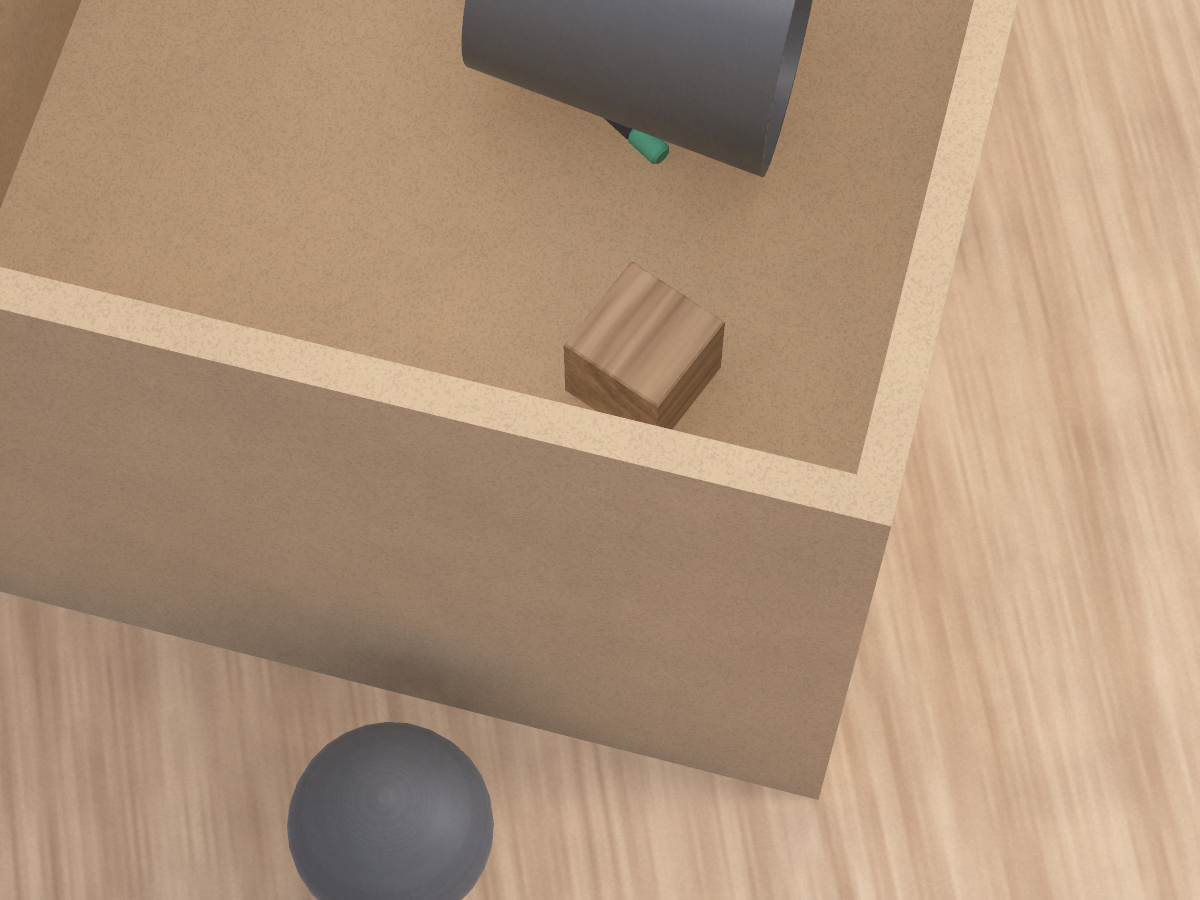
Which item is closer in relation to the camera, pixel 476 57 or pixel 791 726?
pixel 791 726

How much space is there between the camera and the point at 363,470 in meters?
0.645

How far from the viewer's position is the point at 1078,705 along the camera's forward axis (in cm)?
80.6

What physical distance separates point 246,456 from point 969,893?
25.9 centimetres

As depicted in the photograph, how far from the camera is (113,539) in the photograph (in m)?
0.744

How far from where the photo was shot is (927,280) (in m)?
0.614

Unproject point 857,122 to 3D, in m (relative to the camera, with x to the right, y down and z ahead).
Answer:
(0.081, -0.104, 0.876)

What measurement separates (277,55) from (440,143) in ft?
0.203

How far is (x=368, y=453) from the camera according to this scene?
0.634 m

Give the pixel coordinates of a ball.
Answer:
[390, 817]

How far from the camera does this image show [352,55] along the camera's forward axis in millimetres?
886

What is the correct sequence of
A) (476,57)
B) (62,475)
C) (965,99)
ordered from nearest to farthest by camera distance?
(965,99) → (62,475) → (476,57)

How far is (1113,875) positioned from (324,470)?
27.5 cm

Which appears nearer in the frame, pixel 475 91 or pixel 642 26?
pixel 642 26

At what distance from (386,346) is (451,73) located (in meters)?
0.097

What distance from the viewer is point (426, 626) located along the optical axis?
29.21 inches

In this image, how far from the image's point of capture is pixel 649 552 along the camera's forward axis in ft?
2.117

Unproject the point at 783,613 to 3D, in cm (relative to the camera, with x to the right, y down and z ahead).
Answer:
(4.4, 3.9, 65.9)
